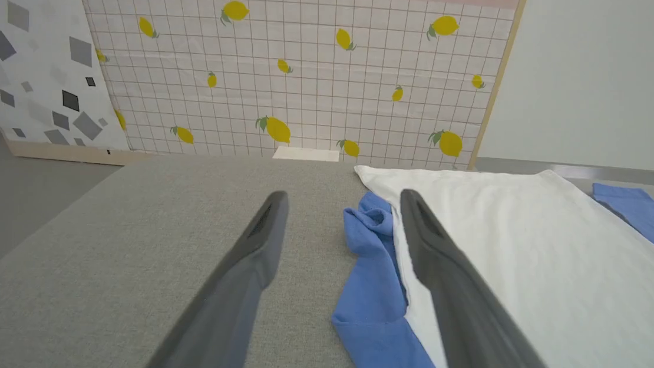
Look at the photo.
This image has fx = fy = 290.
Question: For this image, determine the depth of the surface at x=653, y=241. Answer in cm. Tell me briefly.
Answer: The surface at x=653, y=241 is at a depth of 34.6 cm.

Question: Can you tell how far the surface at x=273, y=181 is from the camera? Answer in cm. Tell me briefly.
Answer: From the viewpoint of this photo, the surface at x=273, y=181 is 44.7 cm away.

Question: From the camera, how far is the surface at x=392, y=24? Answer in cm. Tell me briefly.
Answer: The surface at x=392, y=24 lies at roughly 81.0 cm from the camera.

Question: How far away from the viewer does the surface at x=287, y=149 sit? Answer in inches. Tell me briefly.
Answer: The distance between the lens and the surface at x=287, y=149 is 40.9 in.

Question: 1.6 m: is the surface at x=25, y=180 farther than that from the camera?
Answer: nope

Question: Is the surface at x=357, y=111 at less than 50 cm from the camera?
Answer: nope

